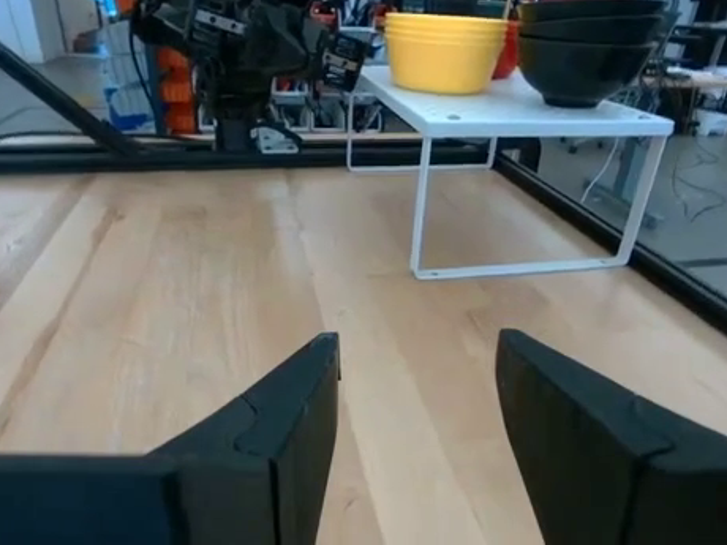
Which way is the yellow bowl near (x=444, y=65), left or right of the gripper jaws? Right.
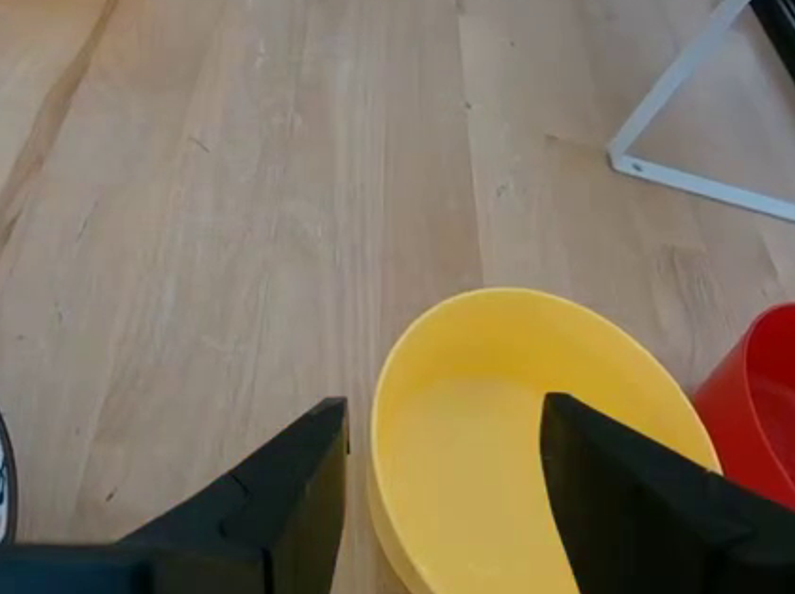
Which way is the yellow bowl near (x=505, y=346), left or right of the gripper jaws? Right.
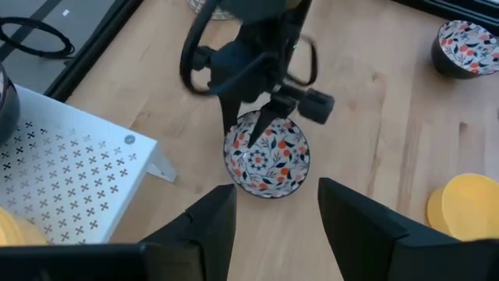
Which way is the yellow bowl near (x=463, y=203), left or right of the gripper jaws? Right.
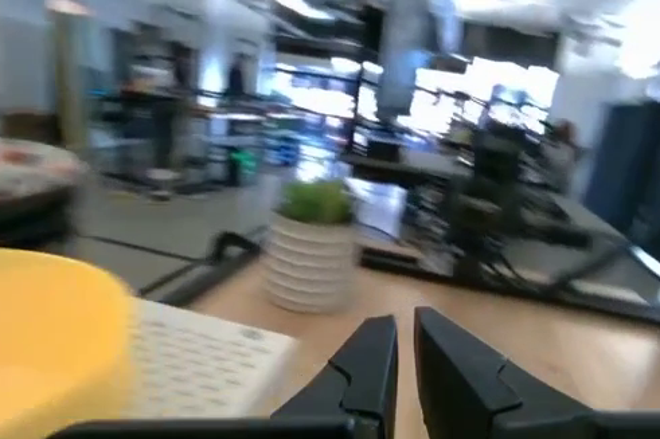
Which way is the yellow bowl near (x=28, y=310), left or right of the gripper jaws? Left.
